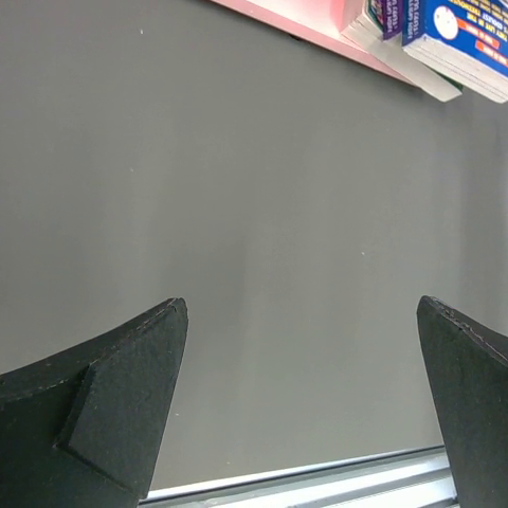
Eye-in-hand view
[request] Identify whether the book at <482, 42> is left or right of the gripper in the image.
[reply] right
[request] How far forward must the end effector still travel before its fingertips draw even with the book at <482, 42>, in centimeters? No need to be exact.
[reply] 25
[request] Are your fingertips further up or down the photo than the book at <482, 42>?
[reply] down
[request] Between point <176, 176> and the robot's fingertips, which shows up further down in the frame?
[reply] the robot's fingertips
